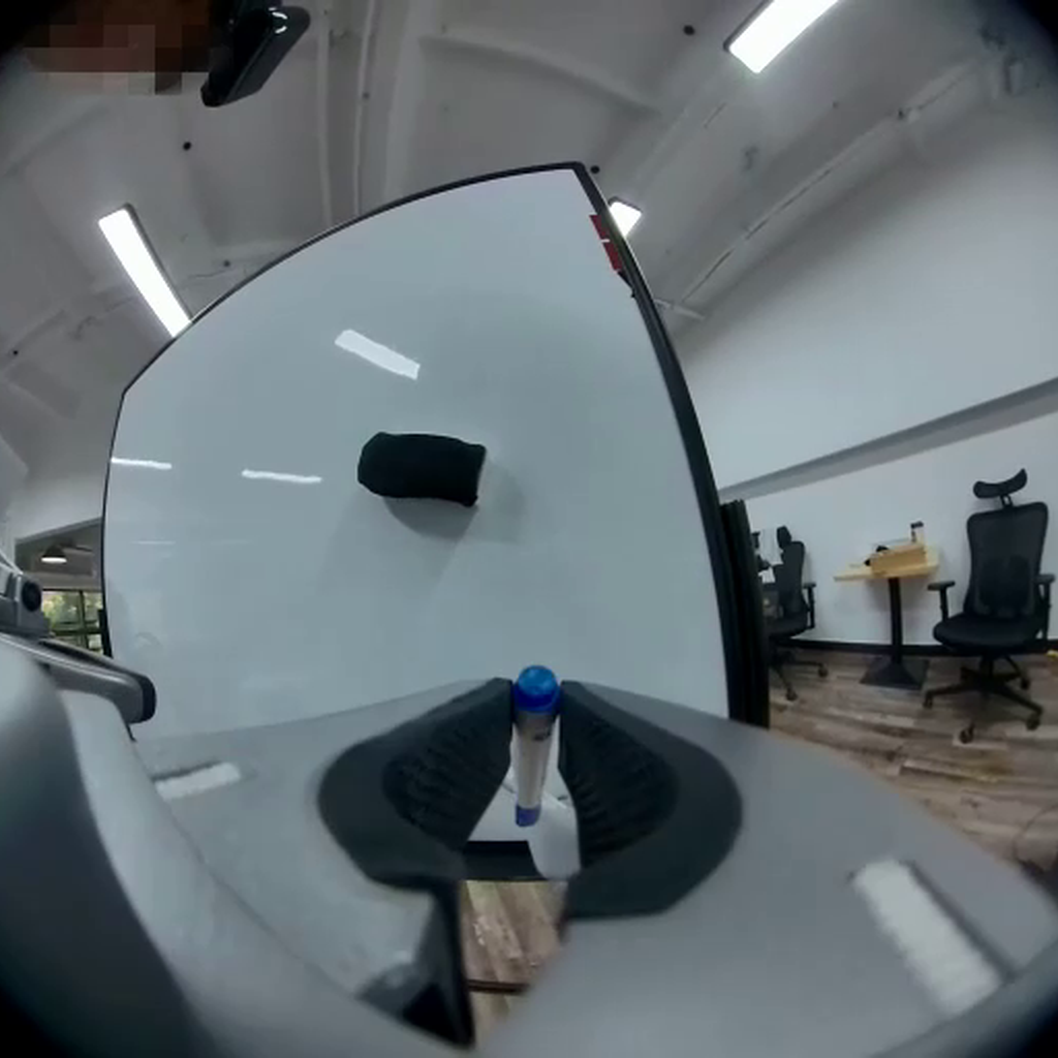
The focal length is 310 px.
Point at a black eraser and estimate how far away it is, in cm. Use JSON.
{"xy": [399, 463], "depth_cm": 24.8}
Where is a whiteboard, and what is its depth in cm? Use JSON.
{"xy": [271, 594], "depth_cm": 28.8}
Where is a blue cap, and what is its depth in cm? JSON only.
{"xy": [538, 685], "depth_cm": 10.1}
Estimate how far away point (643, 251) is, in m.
1.914
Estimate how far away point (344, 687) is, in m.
0.271
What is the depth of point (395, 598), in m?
0.276
